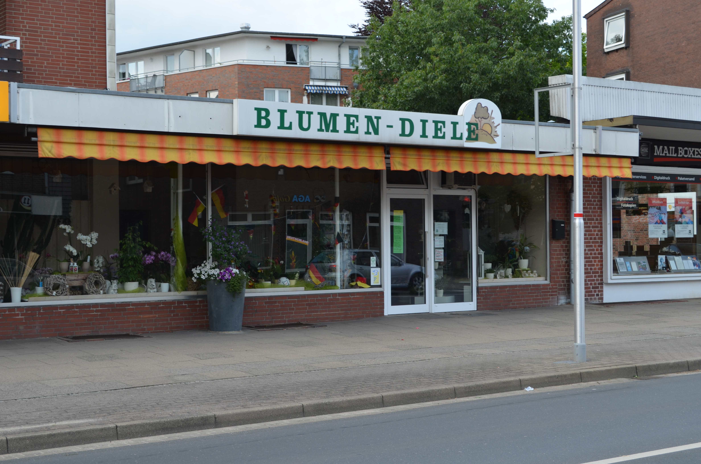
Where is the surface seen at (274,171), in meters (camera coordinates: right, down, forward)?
(-1.33, -1.06, 13.11)

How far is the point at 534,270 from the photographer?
51.8ft

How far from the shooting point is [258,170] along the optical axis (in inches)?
513

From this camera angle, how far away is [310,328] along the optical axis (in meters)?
12.5

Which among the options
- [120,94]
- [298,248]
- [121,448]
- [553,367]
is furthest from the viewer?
[298,248]

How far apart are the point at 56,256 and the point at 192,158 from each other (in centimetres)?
277

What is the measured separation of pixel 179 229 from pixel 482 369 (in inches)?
234

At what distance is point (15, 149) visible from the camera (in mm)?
11352

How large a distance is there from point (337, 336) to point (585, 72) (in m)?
29.6

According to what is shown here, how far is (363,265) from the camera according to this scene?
13.9 metres

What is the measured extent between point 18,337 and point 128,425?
5582mm

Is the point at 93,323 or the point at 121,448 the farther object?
the point at 93,323

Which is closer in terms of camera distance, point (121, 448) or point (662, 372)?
point (121, 448)

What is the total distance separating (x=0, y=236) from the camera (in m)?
11.4

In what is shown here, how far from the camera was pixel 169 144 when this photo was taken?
35.8ft

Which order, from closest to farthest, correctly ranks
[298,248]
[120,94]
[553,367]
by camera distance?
1. [553,367]
2. [120,94]
3. [298,248]

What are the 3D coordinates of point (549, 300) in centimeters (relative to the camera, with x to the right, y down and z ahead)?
(419, 143, 1580)

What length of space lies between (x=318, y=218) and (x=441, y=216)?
254 cm

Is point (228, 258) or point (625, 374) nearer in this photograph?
point (625, 374)

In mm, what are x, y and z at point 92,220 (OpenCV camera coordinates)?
(-4104, -189, 11953)

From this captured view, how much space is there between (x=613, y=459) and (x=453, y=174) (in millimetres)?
9517

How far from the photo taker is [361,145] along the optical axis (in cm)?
1242

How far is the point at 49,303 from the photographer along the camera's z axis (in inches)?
440
